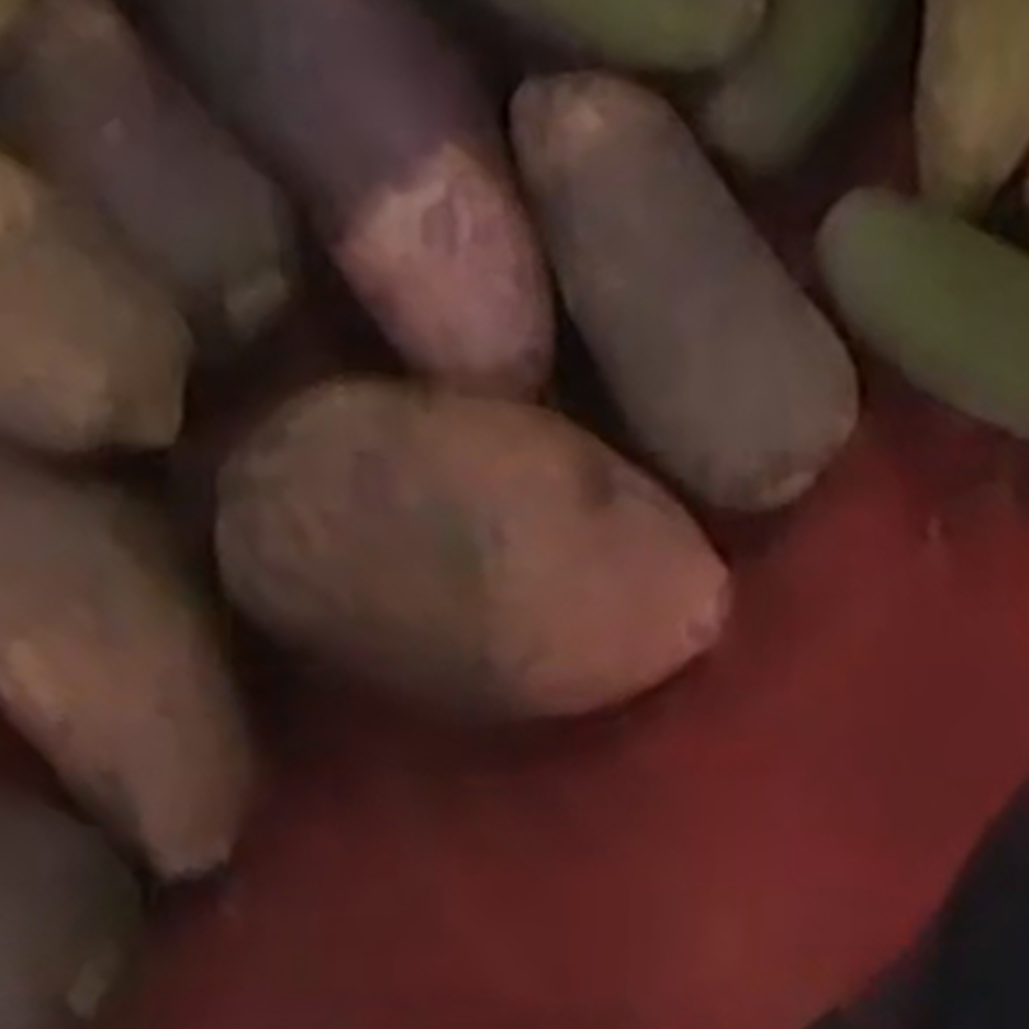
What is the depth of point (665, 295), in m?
0.647
